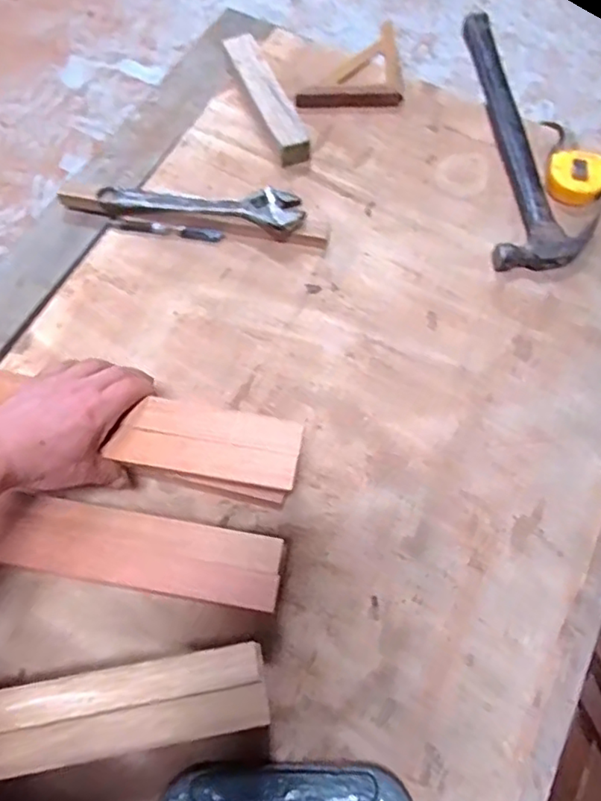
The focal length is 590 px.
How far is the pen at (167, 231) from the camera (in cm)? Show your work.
Edge pixels: (112, 223), (223, 237)
Actual size across the line of sight ≈ 13.4 cm
Size in the image = √((223 − 112)² + (237 − 223)²) = 112 px
Depth = focal length × actual size / size in the image = 590 × 13.4 / 112 = 70.6 cm
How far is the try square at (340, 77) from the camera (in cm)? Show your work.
Edge pixels: (295, 105), (393, 26)
Actual size across the line of sight ≈ 17.0 cm
Size in the image = √((393 − 295)² + (105 − 26)²) = 126 px
Depth = focal length × actual size / size in the image = 590 × 17.0 / 126 = 79.6 cm
